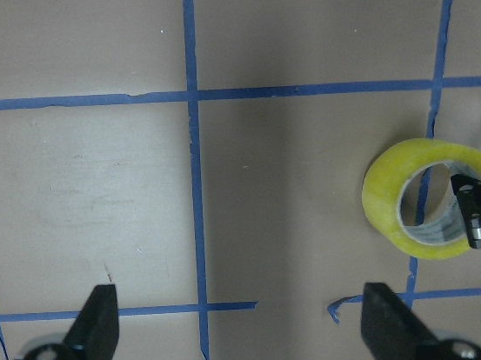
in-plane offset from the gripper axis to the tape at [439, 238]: Right: 0.21 m; down: 0.06 m.
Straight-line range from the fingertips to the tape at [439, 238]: 0.32 m.
